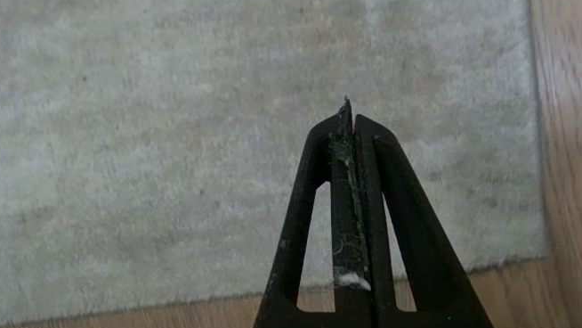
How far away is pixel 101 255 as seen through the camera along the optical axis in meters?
0.60

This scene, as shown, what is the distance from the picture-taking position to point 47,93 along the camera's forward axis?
58.6cm

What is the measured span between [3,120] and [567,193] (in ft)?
1.90

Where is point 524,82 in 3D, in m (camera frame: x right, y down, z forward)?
(0.227, -0.079, 0.554)

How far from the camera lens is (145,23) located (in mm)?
572

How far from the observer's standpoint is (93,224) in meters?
0.60

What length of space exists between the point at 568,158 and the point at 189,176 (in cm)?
38.1

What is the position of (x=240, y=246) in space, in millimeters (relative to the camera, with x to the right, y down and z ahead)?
(-51, 85, 586)

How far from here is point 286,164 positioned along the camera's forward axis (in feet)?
1.89

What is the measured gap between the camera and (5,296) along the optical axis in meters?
0.62

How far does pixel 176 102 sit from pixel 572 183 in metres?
0.41

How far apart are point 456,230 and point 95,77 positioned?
38.9cm

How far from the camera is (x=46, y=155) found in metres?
0.59

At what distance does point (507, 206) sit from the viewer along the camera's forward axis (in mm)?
558

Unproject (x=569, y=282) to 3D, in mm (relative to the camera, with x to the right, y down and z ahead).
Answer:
(284, 121, 578)

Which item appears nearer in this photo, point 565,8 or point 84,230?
point 565,8

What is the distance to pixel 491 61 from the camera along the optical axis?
55.2cm

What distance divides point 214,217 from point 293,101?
142mm

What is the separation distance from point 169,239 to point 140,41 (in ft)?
0.66
